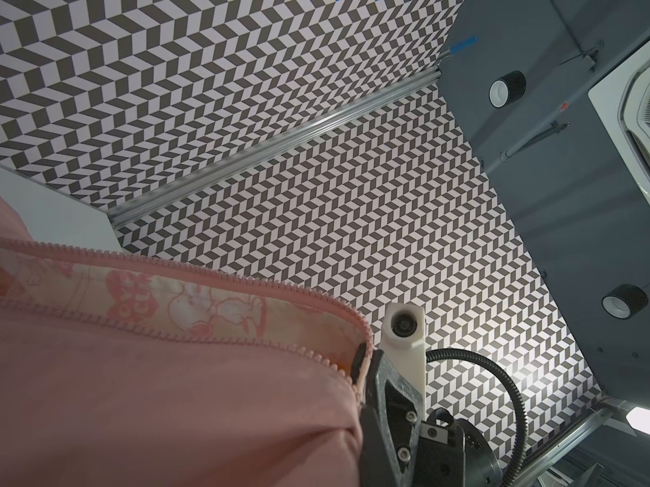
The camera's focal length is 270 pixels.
pixel (466, 144) depth from viewpoint (centimetres): 75.5
pixel (63, 97) camera range (centimetres): 43.9
point-to-point distance pixel (503, 300)–pixel (427, 141) (centimetres): 44.7
viewer distance to pixel (505, 324) (centimetres): 64.7
pixel (503, 300) or pixel (427, 141) farther away: pixel (427, 141)
pixel (63, 97) distance from pixel (280, 141) (centimetres): 41.1
pixel (291, 239) camera depth (centimetres): 70.9
pixel (280, 141) depth estimate (centimetres): 75.3
